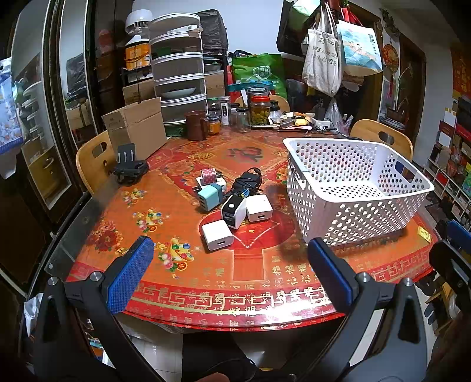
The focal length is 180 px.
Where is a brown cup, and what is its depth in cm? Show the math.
Pixel: (197, 129)
Opposite edges: (186, 126), (207, 124)
Size in the image = sqrt((207 - 186)**2 + (126 - 124)**2) = 21 px
Physical size ~ 8.5 cm
Distance = focal length * physical size / size in the image = 180 * 8.5 / 21 = 72.9 cm
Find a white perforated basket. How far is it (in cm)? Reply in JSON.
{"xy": [350, 191], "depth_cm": 37.0}
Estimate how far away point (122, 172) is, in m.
0.457
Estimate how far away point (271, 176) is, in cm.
47.4
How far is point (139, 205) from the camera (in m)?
0.402
